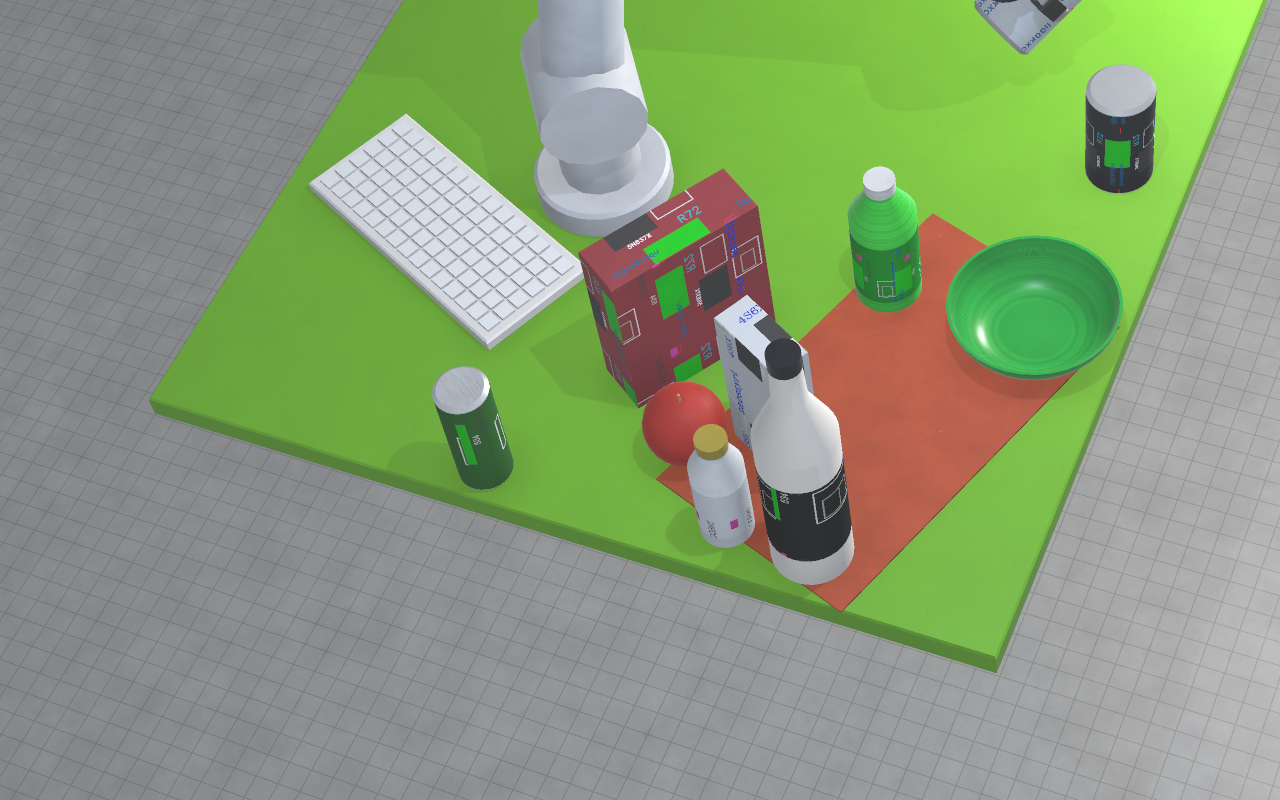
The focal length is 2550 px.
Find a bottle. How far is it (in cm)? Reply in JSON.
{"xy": [801, 474], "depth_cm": 215.0}
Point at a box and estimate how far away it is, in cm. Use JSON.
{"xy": [675, 283], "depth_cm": 233.4}
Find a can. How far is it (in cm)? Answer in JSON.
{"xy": [1120, 128], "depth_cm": 242.5}
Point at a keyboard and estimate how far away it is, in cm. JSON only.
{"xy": [448, 231], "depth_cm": 257.5}
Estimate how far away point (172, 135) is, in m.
4.015
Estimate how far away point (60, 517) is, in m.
3.613
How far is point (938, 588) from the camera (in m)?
2.277
